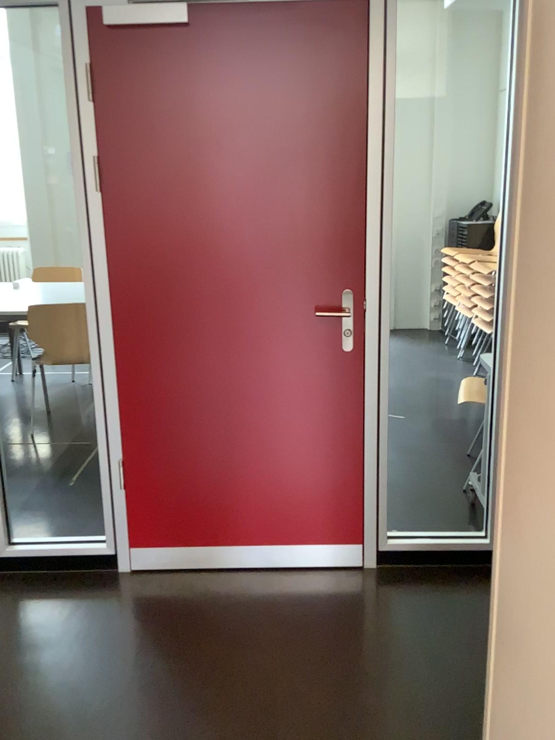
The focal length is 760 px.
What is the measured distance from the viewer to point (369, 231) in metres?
2.66

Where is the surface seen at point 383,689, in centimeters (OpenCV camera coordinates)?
(33, 98, 236)

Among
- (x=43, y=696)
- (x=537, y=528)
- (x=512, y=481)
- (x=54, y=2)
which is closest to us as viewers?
(x=537, y=528)

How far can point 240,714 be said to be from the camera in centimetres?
227

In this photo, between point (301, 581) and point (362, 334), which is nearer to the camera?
point (362, 334)

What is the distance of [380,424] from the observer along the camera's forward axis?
2818 millimetres

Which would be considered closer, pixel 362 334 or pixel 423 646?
pixel 423 646

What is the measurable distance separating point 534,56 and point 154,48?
1.79 metres

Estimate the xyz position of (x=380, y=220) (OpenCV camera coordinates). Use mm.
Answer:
(358, -522, 2639)

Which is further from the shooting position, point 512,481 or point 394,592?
point 394,592

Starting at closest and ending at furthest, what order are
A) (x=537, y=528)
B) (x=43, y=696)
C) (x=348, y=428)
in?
(x=537, y=528)
(x=43, y=696)
(x=348, y=428)

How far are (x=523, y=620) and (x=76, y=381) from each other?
369 centimetres

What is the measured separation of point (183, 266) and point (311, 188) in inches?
21.3

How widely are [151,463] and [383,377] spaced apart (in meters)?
0.95

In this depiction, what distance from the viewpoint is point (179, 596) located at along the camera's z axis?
114 inches

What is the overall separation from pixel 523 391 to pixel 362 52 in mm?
1770

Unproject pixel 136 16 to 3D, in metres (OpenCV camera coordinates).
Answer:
(-0.47, -1.18, 2.50)

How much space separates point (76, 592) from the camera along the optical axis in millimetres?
2923

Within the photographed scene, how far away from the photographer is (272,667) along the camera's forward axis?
2478 millimetres

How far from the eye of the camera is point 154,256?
274cm

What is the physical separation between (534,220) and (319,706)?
1723 millimetres

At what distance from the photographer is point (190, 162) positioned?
2.65m

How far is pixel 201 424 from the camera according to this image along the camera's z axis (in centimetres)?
289
